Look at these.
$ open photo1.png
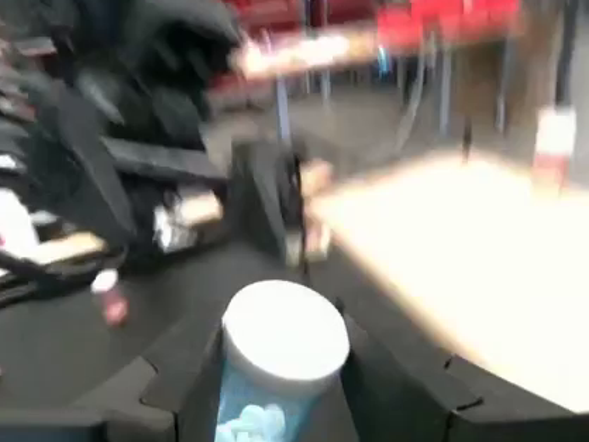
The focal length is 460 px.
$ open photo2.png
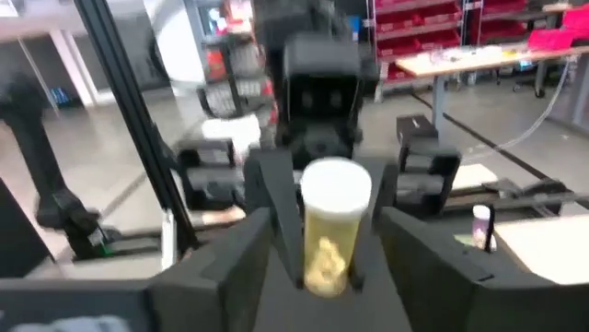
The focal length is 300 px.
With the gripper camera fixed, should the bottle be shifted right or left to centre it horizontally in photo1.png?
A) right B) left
A
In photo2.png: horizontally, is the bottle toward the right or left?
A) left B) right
B
